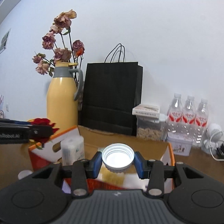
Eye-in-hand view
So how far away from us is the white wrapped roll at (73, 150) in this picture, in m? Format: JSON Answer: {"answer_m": 0.283}
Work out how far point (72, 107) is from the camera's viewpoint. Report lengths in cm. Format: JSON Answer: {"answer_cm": 50.1}
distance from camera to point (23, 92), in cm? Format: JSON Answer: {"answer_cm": 101.5}
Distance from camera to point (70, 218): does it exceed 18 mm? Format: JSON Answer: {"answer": true}
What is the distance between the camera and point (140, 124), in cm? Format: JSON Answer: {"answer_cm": 48.8}
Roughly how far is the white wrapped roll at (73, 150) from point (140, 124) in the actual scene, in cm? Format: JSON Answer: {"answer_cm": 29.1}
